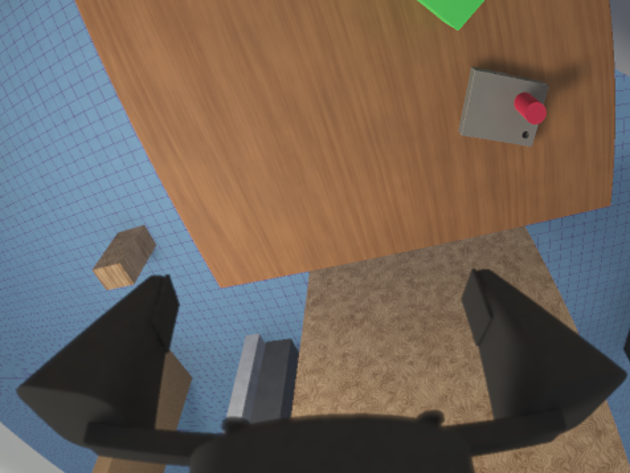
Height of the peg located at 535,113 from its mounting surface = 0.03 m
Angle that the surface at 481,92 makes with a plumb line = 90 deg
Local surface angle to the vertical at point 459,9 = 90 deg
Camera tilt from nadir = 36 deg
